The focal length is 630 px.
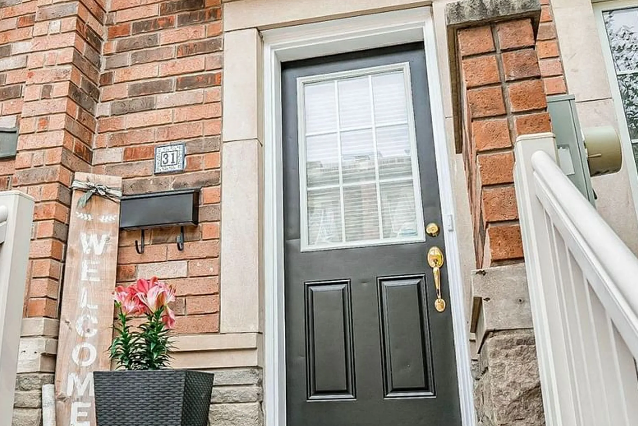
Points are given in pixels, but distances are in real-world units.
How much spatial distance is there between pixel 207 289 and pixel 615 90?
2.38 m

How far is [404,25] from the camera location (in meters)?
3.63

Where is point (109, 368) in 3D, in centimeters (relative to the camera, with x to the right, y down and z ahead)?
(-106, 78, 319)

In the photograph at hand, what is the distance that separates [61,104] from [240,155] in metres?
1.10

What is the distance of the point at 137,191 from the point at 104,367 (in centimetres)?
100

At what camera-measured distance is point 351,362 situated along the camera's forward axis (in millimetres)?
3351

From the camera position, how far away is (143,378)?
108 inches

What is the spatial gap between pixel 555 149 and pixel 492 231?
11.3 inches

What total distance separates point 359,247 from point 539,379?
73.7 inches

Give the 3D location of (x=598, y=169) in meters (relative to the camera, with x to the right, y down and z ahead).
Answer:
(0.89, -0.14, 2.04)

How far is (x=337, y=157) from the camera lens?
368 cm

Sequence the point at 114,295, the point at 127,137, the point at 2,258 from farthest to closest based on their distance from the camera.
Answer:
the point at 127,137
the point at 114,295
the point at 2,258

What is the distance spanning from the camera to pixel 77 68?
12.2 ft

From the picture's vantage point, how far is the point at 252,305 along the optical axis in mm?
3313

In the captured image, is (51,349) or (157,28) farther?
(157,28)

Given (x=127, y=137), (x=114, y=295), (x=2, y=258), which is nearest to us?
(x=2, y=258)

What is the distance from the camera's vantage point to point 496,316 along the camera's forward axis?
173cm

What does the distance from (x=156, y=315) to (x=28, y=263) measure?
36.4 inches

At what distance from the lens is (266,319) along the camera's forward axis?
3381 mm

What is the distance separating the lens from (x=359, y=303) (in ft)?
11.2

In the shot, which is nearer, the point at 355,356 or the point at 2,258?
the point at 2,258

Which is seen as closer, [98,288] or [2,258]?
[2,258]

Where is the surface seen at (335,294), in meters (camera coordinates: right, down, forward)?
(0.09, 0.43, 3.45)
